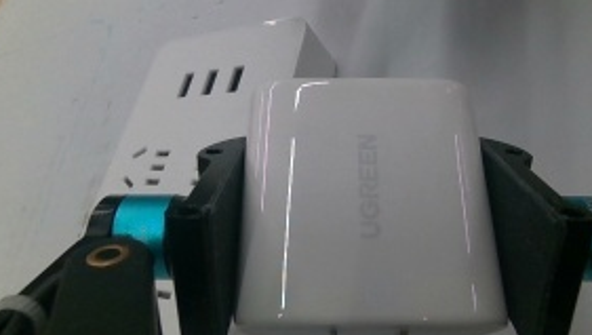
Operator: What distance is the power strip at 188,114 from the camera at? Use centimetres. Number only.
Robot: 19.6
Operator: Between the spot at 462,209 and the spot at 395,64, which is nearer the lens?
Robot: spot at 462,209
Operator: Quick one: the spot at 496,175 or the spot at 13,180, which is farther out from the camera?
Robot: spot at 13,180
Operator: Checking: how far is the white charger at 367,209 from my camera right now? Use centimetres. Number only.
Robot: 7.3
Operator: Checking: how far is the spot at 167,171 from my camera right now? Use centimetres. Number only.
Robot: 18.7
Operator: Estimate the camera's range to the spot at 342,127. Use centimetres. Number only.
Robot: 8.0
